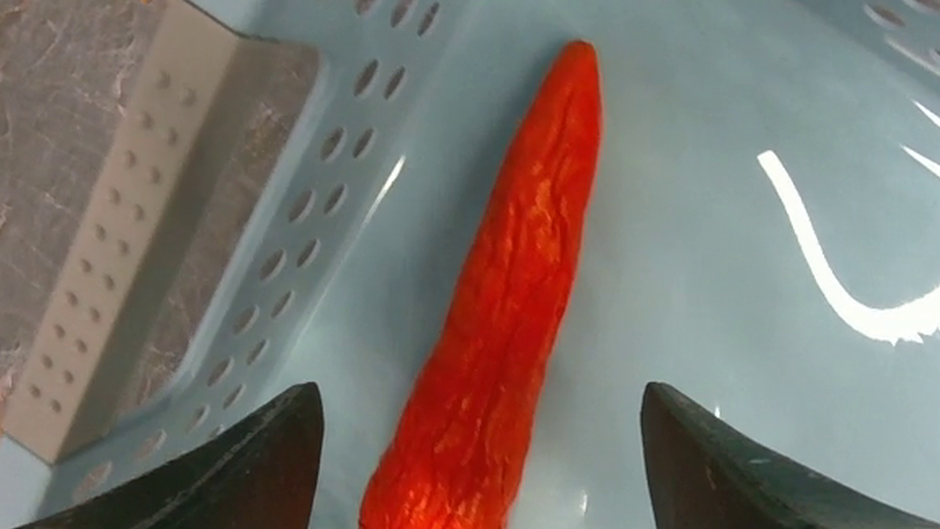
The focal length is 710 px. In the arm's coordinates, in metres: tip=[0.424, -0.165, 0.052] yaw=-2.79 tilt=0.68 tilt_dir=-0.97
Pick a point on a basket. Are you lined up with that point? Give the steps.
Basket: pixel (875, 265)
Going straight down, the gripper lands at: (492, 379)
Offset right in the picture ≈ 0.086 m
Offset up in the picture ≈ 0.024 m
Picture right, in the arm's axes = (cos(yaw), sin(yaw)) = (cos(-2.79), sin(-2.79)) = (-0.939, -0.344)
Picture up, in the arm's axes = (-sin(yaw), cos(yaw)) = (0.344, -0.939)
Move = offset right × picture right + offset up × picture up = 0.086 × (-0.939, -0.344) + 0.024 × (0.344, -0.939) = (-0.072, -0.052) m
Goal = tip + move = (0.424, -0.165) + (-0.072, -0.052) = (0.352, -0.217) m
Length of the move = √((-0.072)² + (-0.052)²) = 0.089 m
Lined up (within 0.02 m)? 0.089 ≥ 0.02, so no
